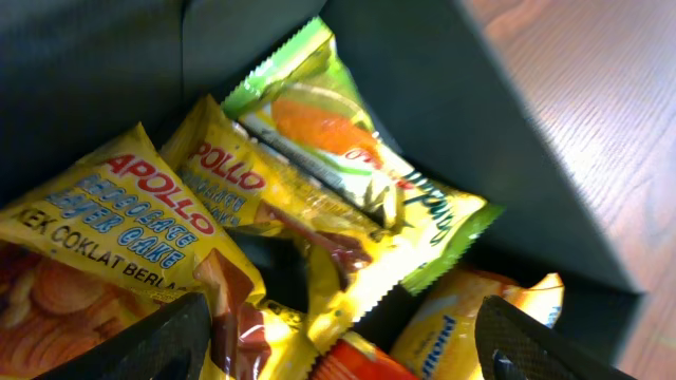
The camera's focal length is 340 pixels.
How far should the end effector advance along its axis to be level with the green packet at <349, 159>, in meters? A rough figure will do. about 0.06 m
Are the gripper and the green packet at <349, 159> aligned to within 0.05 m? yep
